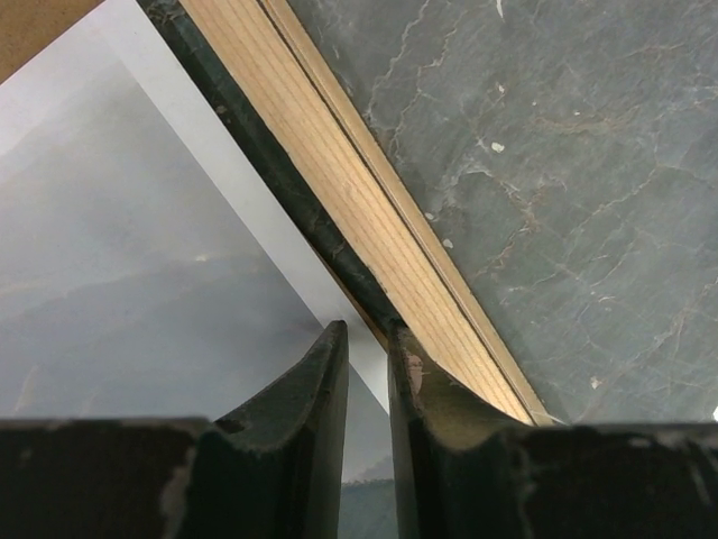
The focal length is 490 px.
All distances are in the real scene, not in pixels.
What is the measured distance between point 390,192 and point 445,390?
67mm

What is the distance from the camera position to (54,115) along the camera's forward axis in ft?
0.429

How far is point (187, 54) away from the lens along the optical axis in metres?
0.127

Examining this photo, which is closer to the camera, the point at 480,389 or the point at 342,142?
the point at 342,142

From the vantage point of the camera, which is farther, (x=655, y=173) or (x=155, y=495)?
(x=655, y=173)

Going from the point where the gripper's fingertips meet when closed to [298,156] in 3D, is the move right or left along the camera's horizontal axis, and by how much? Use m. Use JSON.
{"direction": "left", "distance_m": 0.019}

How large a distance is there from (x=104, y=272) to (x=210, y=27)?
0.251 feet

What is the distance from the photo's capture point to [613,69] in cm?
12.9

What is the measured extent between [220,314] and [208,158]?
0.048 meters

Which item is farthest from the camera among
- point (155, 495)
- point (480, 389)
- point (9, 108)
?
point (480, 389)

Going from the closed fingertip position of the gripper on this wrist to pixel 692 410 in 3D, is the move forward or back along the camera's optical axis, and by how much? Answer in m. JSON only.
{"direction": "forward", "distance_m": 0.019}

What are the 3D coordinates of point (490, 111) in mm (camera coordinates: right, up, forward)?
(37, 44, 133)

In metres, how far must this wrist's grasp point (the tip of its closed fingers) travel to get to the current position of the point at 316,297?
0.019

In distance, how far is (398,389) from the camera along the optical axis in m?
0.093

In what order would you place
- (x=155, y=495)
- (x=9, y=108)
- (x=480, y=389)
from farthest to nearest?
(x=480, y=389) > (x=9, y=108) > (x=155, y=495)

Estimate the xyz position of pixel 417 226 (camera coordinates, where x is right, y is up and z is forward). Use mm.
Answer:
(18, 13, 144)

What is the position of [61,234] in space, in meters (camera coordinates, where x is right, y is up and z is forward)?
(-0.087, 0.010, 0.143)

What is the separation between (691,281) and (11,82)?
0.205m

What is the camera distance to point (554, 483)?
0.031 m

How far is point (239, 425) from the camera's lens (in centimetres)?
7.4

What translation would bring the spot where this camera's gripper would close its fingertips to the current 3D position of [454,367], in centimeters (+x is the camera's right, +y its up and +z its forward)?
(2.9, -1.3, 1.0)

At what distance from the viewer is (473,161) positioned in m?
0.138

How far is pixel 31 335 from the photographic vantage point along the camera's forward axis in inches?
6.07

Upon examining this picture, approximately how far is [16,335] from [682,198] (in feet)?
0.687

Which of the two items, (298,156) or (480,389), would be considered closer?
(298,156)

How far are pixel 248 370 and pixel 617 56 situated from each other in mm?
142

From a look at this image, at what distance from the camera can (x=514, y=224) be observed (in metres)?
0.144
